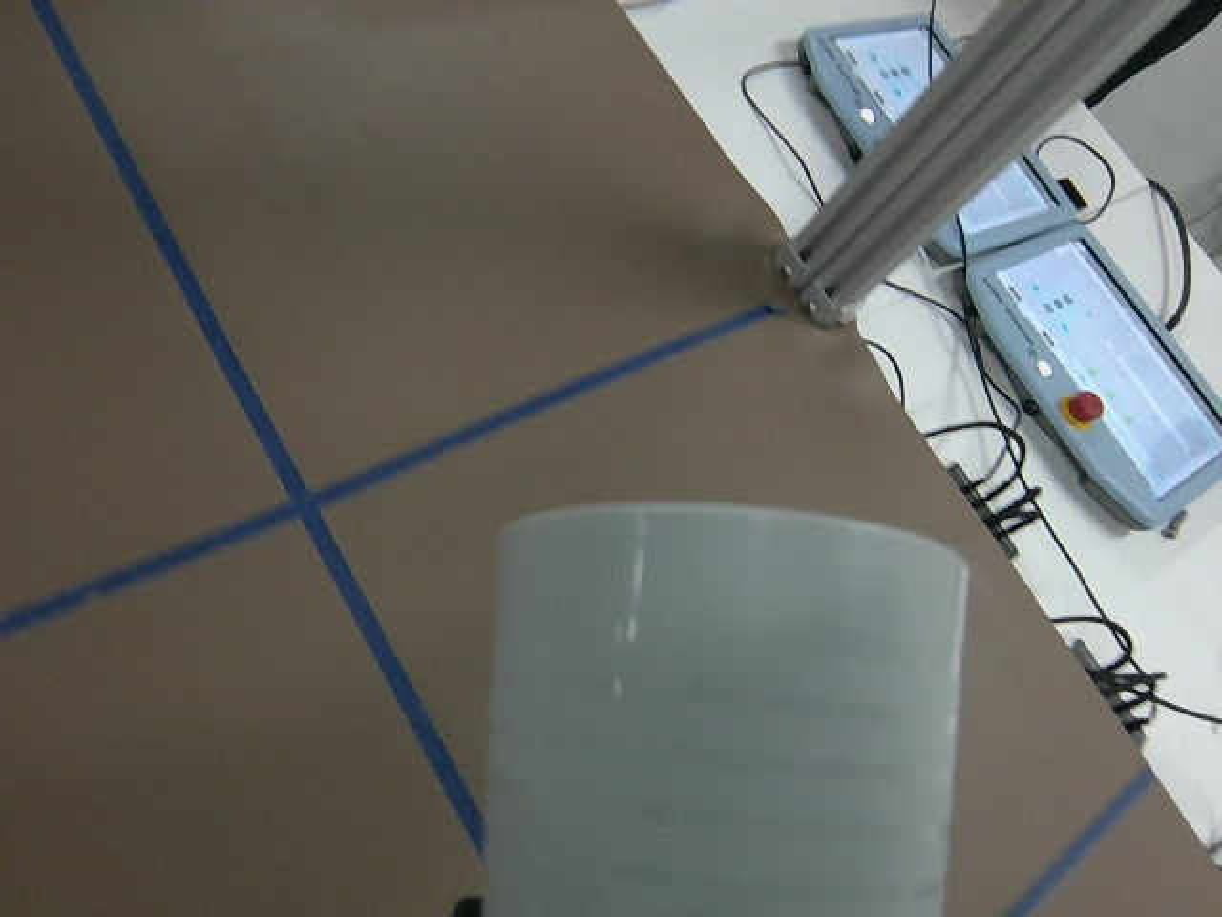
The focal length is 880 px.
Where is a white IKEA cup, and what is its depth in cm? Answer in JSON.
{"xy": [728, 679], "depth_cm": 9.2}
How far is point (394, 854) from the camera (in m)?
0.40
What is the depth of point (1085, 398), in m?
0.81
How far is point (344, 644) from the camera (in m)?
0.43
